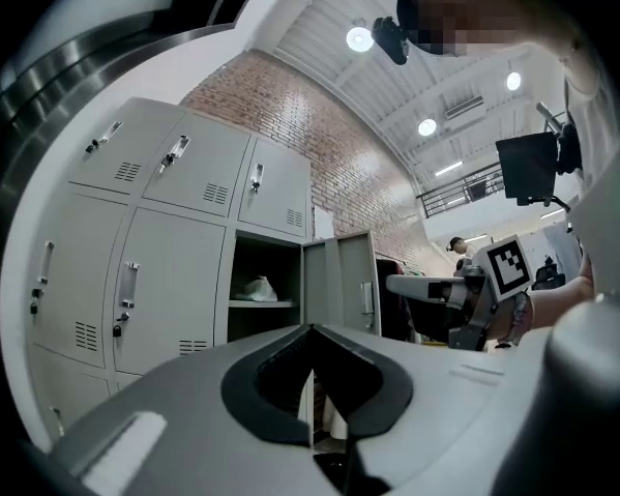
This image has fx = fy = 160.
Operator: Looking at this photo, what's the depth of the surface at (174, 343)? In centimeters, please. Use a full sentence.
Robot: Seen from the camera, the surface at (174, 343) lies at a depth of 26.3 cm.
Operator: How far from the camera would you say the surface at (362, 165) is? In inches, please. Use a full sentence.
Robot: The surface at (362, 165) has a depth from the camera of 87.1 in.
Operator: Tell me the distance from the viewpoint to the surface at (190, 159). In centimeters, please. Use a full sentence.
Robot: In camera coordinates, the surface at (190, 159) has a depth of 39.1 cm.
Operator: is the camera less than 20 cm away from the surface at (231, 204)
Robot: no
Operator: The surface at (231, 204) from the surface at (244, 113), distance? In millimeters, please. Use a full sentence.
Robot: Going straight from the surface at (231, 204) to the surface at (244, 113) covers 1273 mm.
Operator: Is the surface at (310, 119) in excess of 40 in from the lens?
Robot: yes
